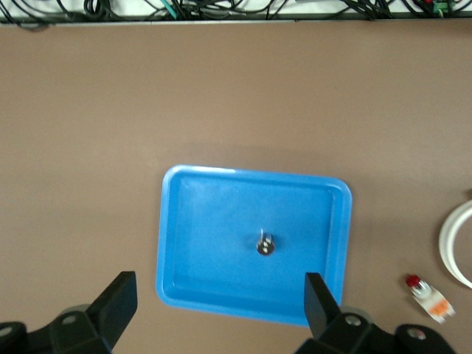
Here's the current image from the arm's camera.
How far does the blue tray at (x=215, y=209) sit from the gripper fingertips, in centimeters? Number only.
37.5
